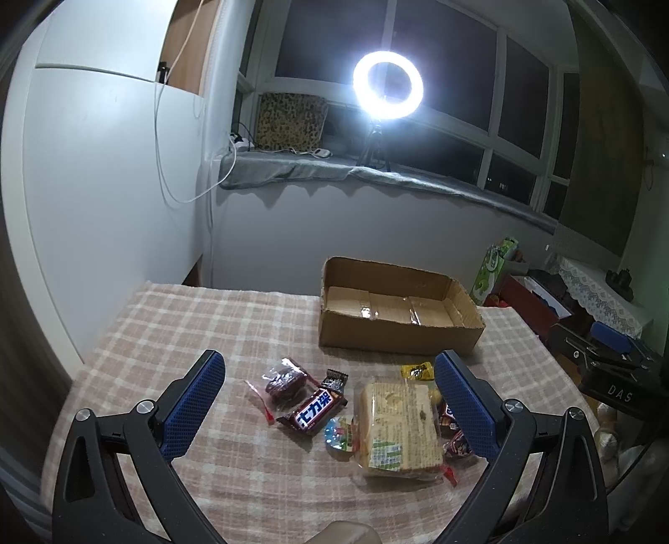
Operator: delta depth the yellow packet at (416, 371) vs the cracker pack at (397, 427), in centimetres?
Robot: The yellow packet at (416, 371) is farther by 11.2 centimeters.
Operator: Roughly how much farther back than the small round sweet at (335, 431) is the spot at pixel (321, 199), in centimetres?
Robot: 55.9 centimeters behind.
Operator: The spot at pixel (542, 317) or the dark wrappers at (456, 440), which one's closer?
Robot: The dark wrappers at (456, 440), by the look of it.
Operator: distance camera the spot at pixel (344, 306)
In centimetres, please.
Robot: It's roughly 44.4 centimeters from the lens.
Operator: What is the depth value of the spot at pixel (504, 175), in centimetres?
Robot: Approximately 154.7 centimeters.
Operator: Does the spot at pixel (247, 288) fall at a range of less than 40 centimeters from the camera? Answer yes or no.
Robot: No.
